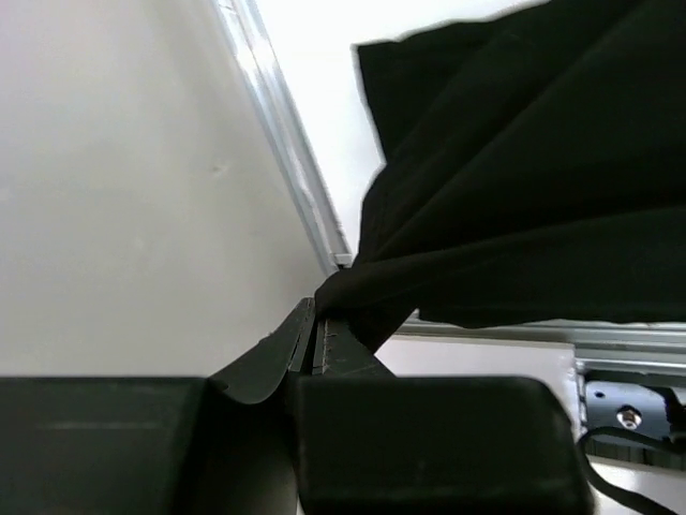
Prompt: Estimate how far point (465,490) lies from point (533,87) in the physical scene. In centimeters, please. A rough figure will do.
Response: 20 centimeters

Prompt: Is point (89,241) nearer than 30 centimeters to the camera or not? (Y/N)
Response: Y

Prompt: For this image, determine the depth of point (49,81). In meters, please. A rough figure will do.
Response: 0.22 meters

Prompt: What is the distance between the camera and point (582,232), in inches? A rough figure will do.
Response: 7 inches

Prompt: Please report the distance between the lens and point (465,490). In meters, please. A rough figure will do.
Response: 0.03 meters

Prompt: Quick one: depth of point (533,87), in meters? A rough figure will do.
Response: 0.19 meters

